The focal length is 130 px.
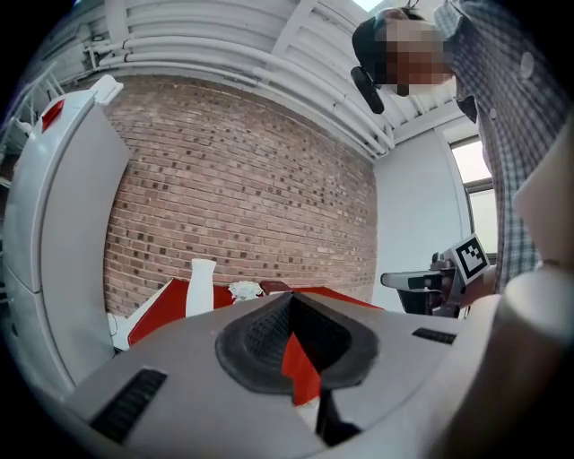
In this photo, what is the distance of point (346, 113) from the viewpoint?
126.7 cm

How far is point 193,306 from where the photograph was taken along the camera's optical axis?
0.332 meters

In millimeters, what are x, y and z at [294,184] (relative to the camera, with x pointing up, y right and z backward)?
(375, 42, -1144)

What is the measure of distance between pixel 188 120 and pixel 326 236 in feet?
5.117

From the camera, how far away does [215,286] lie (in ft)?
2.526

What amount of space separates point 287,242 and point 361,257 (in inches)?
39.80

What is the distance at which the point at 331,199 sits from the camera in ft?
4.362

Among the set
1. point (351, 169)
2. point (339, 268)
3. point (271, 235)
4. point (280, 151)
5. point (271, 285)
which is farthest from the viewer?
point (351, 169)

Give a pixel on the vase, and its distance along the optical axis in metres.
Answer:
(200, 288), 0.356 metres

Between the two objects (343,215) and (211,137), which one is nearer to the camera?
(211,137)

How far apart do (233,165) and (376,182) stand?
198.9cm

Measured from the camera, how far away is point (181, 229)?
731mm

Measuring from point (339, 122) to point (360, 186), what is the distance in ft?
2.777

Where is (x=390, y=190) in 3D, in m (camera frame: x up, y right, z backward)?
(0.517, 1.415, -1.613)

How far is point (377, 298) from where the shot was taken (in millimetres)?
1514

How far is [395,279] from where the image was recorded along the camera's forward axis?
0.621 ft

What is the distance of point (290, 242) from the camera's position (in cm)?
107.6

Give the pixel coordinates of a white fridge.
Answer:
(53, 243)

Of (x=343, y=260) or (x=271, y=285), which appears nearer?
(x=271, y=285)
